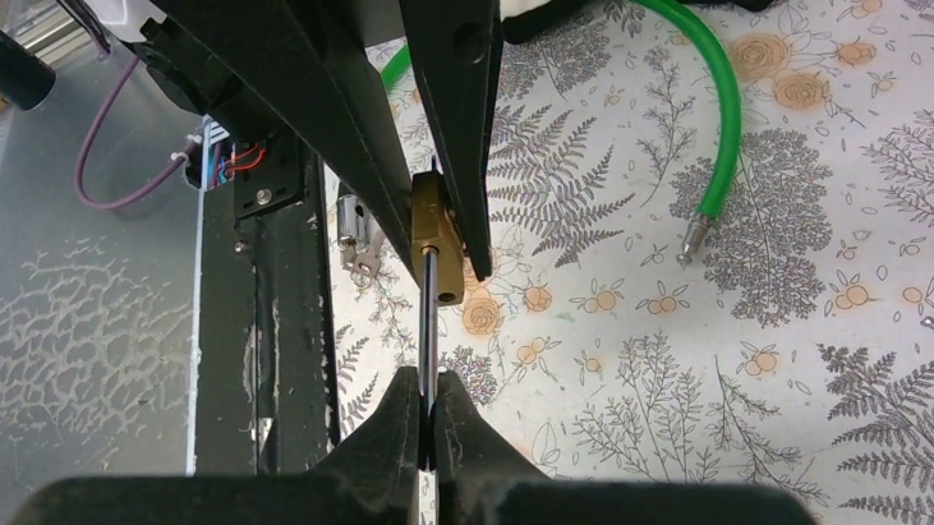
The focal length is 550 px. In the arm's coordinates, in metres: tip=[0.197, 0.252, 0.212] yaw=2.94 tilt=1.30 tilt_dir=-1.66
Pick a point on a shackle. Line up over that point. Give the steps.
Shackle: pixel (428, 321)
Where the gripper would land: (563, 472)
Error right in the picture ≈ 0.006 m, ignoring height (the point only appears left of the landing spot because of the viewpoint)
Error up in the picture ≈ 0.010 m
Picture right, in the arm's axes = (cos(yaw), sin(yaw)) = (cos(2.94), sin(2.94)) = (-0.980, 0.200)
Picture up, in the arm's axes = (-sin(yaw), cos(yaw)) = (-0.200, -0.980)
Move = error right × picture right + error up × picture up = 0.006 × (-0.980, 0.200) + 0.010 × (-0.200, -0.980) = (-0.008, -0.009) m
New position = tip + move = (0.197, 0.252) + (-0.008, -0.009) = (0.189, 0.243) m
Length of the move = √((-0.008)² + (-0.009)²) = 0.012 m
Lined up before moving (within 0.02 m)? 0.012 < 0.02, so yes
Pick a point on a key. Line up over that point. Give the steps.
Key: pixel (357, 247)
Where the gripper would land: (563, 472)
Error right in the picture ≈ -0.140 m
Error up in the picture ≈ 0.175 m
Picture right, in the arm's axes = (cos(yaw), sin(yaw)) = (cos(2.94), sin(2.94)) = (-0.980, 0.200)
Picture up, in the arm's axes = (-sin(yaw), cos(yaw)) = (-0.200, -0.980)
Move = error right × picture right + error up × picture up = -0.140 × (-0.980, 0.200) + 0.175 × (-0.200, -0.980) = (0.102, -0.199) m
New position = tip + move = (0.197, 0.252) + (0.102, -0.199) = (0.299, 0.053) m
Length of the move = √(0.102² + (-0.199)²) = 0.224 m
Lined up before moving (within 0.02 m)? 0.224 ≥ 0.02, so no
